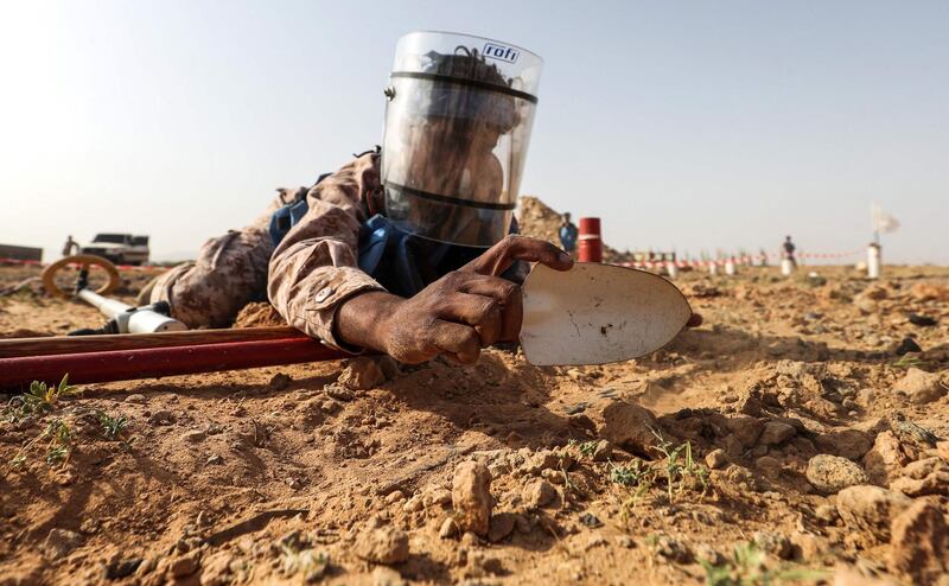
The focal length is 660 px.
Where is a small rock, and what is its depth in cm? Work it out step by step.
Position in the image: (472, 497)
Edges: (470, 462), (475, 533)
Span in the image = √((475 - 470)² + (533 - 462)²) = 71 px
Real span ≈ 6.5 cm
Depth = focal length · real span / span in the image = 660 · 6.5 / 71 = 60.4 cm
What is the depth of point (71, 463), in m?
0.711
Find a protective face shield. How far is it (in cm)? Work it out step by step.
Position in the image: (457, 137)
Edges: (445, 241), (466, 37)
Span in the image = √((466 - 445)² + (241 - 37)²) = 205 px
Real span ≈ 36.0 cm
Depth = focal length · real span / span in the image = 660 · 36.0 / 205 = 115.9 cm
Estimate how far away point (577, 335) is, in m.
0.851
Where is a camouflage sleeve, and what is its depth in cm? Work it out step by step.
Position in the image: (324, 253)
Edges: (298, 329), (362, 155)
Span in the image = √((362 - 298)² + (329 - 155)²) = 185 px
Real span ≈ 29.2 cm
Depth = focal length · real span / span in the image = 660 · 29.2 / 185 = 104.2 cm
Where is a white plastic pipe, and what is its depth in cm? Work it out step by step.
Position in the image: (132, 317)
Edges: (80, 297), (186, 329)
Span in the image = √((186 - 80)² + (329 - 297)²) = 111 px
Real span ≈ 22.8 cm
Depth = focal length · real span / span in the image = 660 · 22.8 / 111 = 135.6 cm
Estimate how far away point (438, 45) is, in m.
1.162
